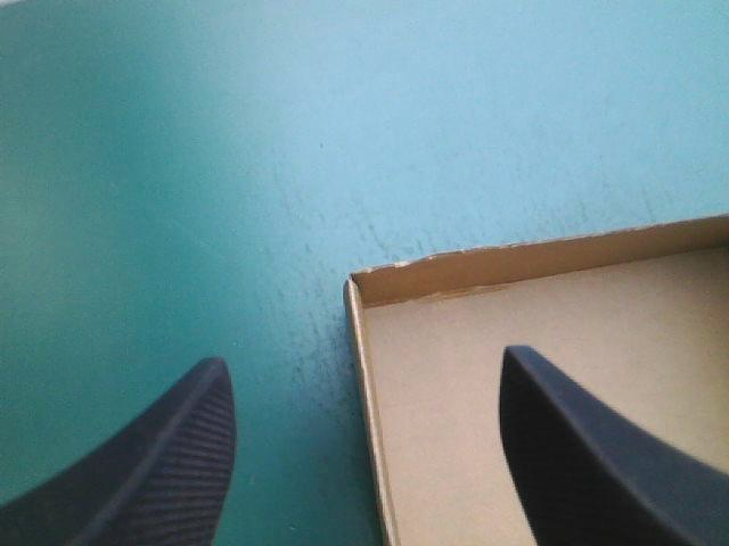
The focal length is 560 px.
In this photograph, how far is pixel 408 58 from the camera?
43.1 centimetres

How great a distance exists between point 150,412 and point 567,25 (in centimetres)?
44.4

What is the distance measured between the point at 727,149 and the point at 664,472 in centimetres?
42.2

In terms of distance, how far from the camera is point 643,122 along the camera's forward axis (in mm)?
419

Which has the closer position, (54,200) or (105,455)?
(105,455)

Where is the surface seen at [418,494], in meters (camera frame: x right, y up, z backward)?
(0.036, -0.155, -0.351)

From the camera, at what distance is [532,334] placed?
1.240 feet

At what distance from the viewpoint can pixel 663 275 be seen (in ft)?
1.27

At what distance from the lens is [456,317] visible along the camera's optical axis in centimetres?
38.1

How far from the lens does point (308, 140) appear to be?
1.361ft

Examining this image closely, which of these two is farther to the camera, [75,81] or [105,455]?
[75,81]

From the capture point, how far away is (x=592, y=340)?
37.7cm

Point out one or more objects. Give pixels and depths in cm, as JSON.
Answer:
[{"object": "box", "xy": [547, 340], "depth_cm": 37.7}]

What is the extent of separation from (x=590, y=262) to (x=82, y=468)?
1.160 feet

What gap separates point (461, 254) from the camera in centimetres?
31.1

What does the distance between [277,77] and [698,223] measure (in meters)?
0.30

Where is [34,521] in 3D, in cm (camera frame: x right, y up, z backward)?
(-3.6, -3.1, -6.4)
